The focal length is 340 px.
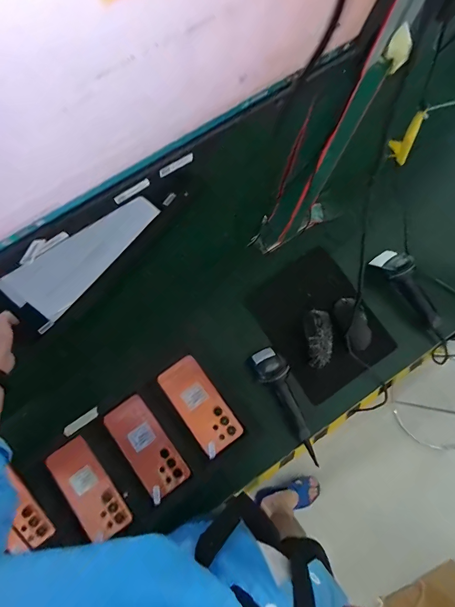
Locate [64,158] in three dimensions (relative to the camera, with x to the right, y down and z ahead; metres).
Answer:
(-0.094, -0.083, 0.197)

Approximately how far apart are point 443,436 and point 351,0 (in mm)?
1533

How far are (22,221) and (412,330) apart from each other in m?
0.698

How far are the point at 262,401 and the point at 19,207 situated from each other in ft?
1.675

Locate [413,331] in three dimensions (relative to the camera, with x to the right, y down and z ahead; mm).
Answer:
(375, 57, 690)

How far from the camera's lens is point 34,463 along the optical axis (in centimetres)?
57.2

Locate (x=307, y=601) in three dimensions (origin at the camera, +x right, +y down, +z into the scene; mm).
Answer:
(104, 384, 442)

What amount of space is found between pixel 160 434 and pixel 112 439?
8.3 centimetres

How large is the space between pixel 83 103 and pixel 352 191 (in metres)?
0.616

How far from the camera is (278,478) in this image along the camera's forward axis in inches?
49.65

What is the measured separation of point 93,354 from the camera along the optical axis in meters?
0.635

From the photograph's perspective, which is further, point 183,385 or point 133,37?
point 183,385

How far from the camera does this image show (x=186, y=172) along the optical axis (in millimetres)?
652

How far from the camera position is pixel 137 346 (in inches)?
25.34

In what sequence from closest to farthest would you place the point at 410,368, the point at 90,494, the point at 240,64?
the point at 240,64
the point at 90,494
the point at 410,368

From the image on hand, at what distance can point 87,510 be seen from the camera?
22.34 inches

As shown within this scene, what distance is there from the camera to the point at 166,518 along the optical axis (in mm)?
573

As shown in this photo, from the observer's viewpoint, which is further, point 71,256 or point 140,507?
point 71,256

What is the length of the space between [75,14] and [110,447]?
1.980 feet

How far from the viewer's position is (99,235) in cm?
64.5

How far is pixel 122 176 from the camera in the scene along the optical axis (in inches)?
9.78

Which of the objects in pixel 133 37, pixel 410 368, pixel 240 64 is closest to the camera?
pixel 133 37

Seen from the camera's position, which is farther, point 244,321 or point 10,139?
point 244,321
